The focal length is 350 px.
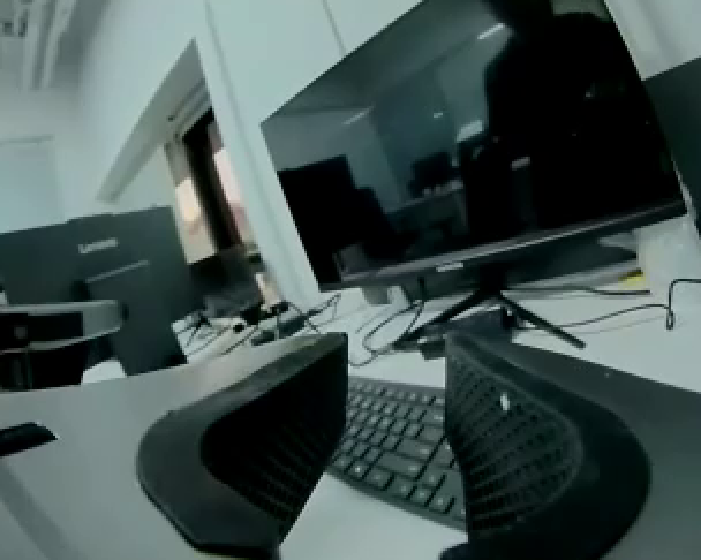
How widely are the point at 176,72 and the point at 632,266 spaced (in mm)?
1678

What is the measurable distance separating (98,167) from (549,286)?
3.064 metres

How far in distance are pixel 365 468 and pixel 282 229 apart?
0.855 m

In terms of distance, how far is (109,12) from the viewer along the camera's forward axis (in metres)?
1.555

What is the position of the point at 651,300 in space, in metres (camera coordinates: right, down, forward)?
(0.357, 0.050, 0.344)

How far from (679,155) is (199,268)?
4.576ft

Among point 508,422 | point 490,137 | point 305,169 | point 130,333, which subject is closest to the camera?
point 508,422

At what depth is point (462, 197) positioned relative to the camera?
0.434 meters

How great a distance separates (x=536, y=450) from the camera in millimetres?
74

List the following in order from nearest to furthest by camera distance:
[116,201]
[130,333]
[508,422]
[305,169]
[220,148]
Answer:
1. [508,422]
2. [305,169]
3. [130,333]
4. [220,148]
5. [116,201]

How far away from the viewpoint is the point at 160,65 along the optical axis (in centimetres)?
128.5

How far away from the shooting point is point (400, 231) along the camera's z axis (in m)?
0.528

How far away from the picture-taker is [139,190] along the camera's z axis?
2.336 meters

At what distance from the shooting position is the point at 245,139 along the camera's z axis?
1.047m

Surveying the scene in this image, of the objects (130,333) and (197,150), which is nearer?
(130,333)

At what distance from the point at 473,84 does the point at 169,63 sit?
57.08 inches

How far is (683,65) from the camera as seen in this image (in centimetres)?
25.5

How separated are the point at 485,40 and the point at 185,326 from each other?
1.352m

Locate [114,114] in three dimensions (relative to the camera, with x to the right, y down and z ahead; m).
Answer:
(-1.537, -0.934, 1.831)

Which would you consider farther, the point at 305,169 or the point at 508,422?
the point at 305,169

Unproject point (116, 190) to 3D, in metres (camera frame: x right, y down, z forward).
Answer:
(-1.935, -0.616, 2.554)

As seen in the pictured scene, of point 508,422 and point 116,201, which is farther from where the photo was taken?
point 116,201

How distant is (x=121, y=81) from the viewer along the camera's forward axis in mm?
1640
